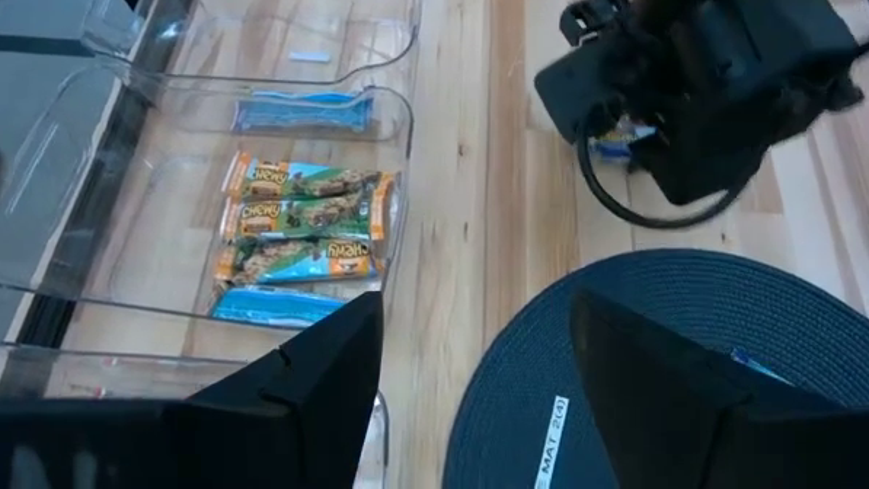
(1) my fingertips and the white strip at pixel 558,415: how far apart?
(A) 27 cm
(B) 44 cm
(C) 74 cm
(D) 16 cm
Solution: A
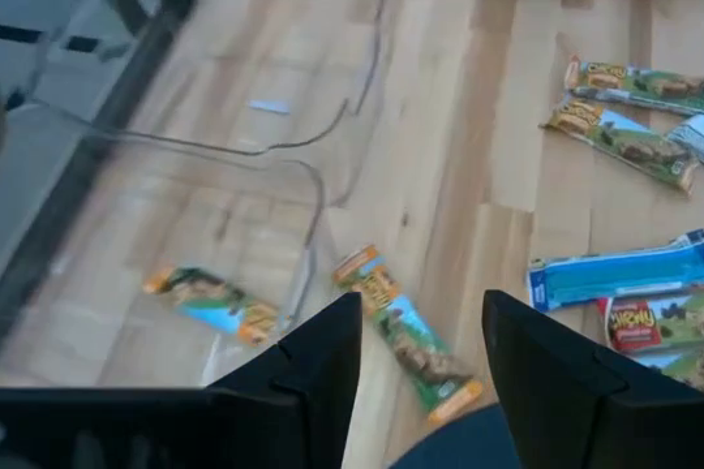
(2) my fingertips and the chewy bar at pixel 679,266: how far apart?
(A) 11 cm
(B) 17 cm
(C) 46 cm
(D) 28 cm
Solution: D
